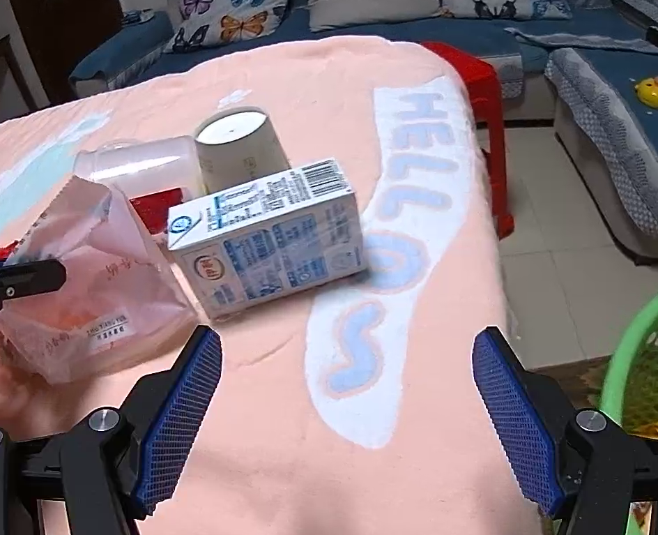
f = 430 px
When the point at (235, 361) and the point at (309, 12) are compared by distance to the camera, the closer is the point at (235, 361).
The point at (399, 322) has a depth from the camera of 24.6 centimeters.
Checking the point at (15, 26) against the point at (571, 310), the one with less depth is the point at (571, 310).
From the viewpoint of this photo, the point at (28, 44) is 209.5 centimeters away.
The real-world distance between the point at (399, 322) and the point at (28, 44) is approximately 317.9 centimeters.
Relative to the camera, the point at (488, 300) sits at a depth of 24.5 centimeters.
